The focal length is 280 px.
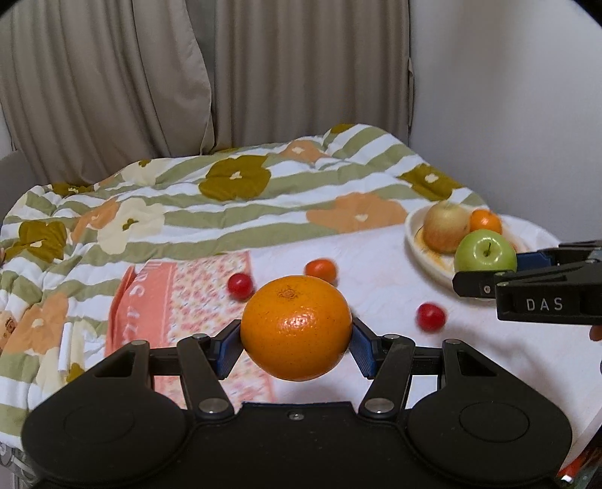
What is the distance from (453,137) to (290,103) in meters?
0.78

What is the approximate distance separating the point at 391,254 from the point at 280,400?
0.795 ft

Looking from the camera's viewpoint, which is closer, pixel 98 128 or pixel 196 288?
pixel 196 288

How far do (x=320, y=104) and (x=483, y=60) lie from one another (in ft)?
2.68

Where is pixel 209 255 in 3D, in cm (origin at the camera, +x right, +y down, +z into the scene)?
(-21.8, -1.5, 68.6)

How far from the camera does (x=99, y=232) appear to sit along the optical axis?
0.77 meters

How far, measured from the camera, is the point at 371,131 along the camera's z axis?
1063mm

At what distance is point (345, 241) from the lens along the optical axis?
0.40 meters

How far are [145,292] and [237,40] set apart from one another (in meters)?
1.18

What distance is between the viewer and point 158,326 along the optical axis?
29.3 cm

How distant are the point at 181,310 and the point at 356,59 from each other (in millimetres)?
1390

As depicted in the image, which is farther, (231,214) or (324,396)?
(231,214)

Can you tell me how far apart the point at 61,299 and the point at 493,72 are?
1.59 m

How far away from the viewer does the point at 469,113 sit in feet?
2.90

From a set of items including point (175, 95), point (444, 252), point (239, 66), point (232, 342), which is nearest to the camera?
point (232, 342)

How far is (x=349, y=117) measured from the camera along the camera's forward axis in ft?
4.29

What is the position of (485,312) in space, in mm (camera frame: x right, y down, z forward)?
(232, 62, 282)

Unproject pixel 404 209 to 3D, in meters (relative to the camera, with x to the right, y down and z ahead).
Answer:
(0.312, -0.150, 0.756)

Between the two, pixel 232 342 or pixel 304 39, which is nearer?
pixel 232 342

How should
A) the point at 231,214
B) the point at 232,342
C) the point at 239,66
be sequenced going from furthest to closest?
1. the point at 239,66
2. the point at 231,214
3. the point at 232,342

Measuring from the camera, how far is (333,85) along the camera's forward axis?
1.17 m

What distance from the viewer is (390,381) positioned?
0.07 m

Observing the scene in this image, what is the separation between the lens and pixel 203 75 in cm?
87.9
